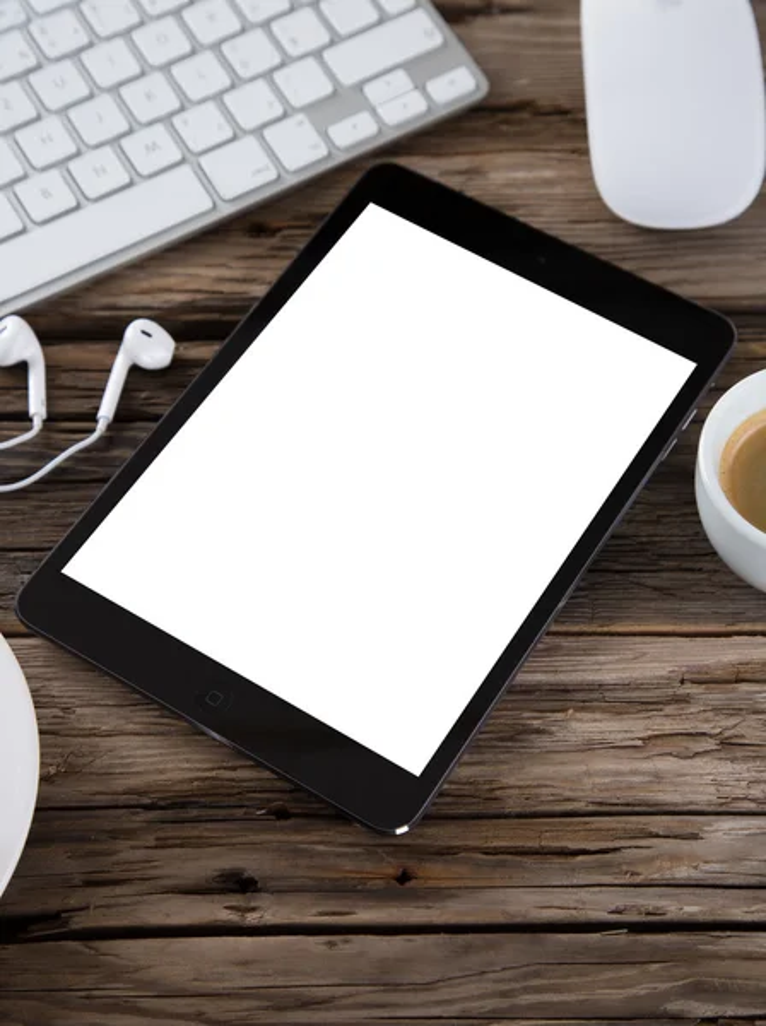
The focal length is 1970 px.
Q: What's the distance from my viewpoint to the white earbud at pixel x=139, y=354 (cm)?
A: It's roughly 64.9 cm from the lens.
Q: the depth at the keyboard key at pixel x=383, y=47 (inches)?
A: Looks like 26.7 in.
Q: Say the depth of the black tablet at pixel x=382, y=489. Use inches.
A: 24.2 in from the camera.
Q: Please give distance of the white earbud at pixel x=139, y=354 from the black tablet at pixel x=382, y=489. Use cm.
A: Roughly 9.8 cm in a straight line.
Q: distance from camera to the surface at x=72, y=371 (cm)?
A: Estimated at 66.0 cm.
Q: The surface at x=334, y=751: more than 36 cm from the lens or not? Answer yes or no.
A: Yes
